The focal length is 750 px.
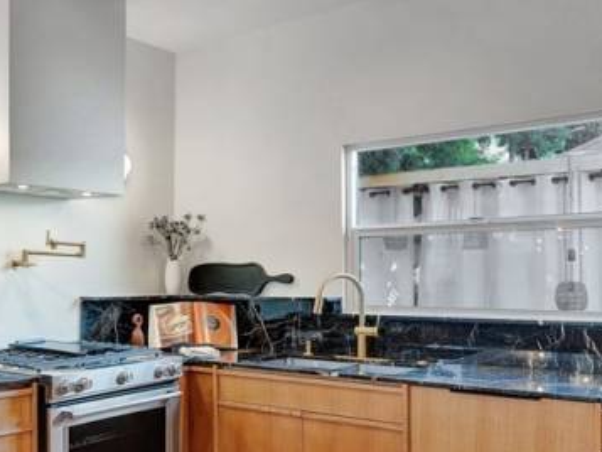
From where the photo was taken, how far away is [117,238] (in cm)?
389

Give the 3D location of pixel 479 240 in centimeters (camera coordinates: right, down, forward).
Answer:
(76, 7, 353)

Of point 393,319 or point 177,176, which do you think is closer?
point 393,319

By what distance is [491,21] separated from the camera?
3481mm

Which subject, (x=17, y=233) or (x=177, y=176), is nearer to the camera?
(x=17, y=233)

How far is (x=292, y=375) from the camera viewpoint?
3.09 meters

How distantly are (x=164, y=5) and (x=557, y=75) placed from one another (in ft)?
5.71

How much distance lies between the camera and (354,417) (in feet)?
9.64

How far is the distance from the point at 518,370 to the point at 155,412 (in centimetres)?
147

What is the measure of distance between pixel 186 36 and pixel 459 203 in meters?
1.68

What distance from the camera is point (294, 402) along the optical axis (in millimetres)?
3079

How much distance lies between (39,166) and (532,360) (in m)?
2.15

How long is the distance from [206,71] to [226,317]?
142 cm

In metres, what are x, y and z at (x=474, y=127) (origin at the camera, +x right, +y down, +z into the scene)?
(0.72, -0.42, 3.50)

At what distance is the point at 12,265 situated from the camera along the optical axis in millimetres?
3273

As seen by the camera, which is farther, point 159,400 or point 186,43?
point 186,43

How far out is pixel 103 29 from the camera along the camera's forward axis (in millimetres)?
3353

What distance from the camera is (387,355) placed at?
140 inches

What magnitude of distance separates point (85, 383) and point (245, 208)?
158cm

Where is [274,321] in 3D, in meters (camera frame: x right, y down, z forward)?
(-0.14, 0.48, 3.83)

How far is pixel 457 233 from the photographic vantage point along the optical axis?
3576 millimetres
